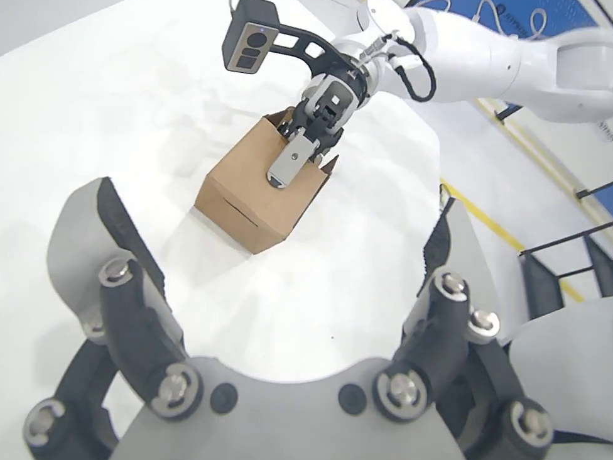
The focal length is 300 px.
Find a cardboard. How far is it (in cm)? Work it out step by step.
Location: (236, 196)
Endpoints: (232, 147), (303, 212)
Size in the image = √((303 - 232)² + (212 - 147)²) = 96 px
Physical size ≈ 8.4 cm
Depth = focal length × physical size / size in the image = 300 × 8.4 / 96 = 26.2 cm
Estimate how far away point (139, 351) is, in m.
0.065
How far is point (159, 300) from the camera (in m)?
0.086
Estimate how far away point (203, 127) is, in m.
0.350
